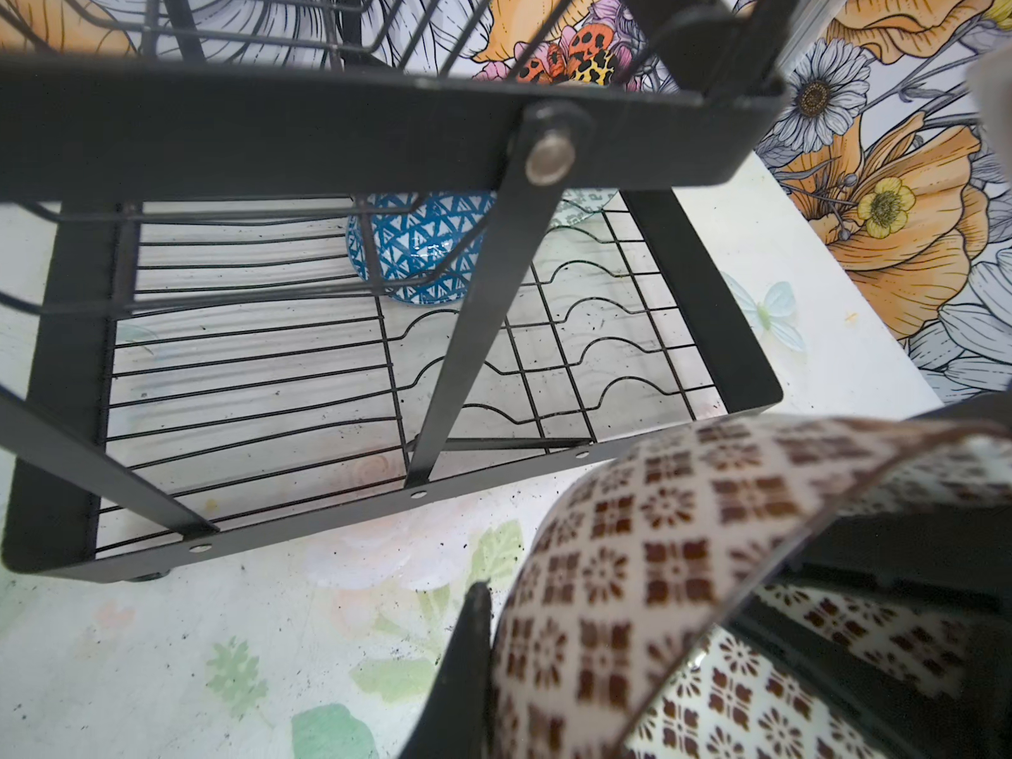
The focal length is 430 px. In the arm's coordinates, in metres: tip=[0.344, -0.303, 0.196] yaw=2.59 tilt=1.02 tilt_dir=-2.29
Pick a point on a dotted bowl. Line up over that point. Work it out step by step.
Dotted bowl: at (676, 579)
Where the gripper would land: (509, 611)
Offset right in the picture ≈ 0.004 m
Offset up in the picture ≈ 0.000 m
Picture right, in the arm's axes = (cos(yaw), sin(yaw)) = (cos(2.59), sin(2.59)) = (-0.852, 0.524)
Picture up, in the arm's axes = (-sin(yaw), cos(yaw)) = (-0.524, -0.852)
Move = offset right × picture right + offset up × picture up = 0.004 × (-0.852, 0.524) + 0.000 × (-0.524, -0.852) = (-0.003, 0.002) m
Target = tip + move = (0.344, -0.303) + (-0.003, 0.002) = (0.341, -0.301) m
Length of the move = √((-0.003)² + 0.002²) = 0.004 m
Lined up already (within 0.02 m)? 0.004 < 0.02, so yes
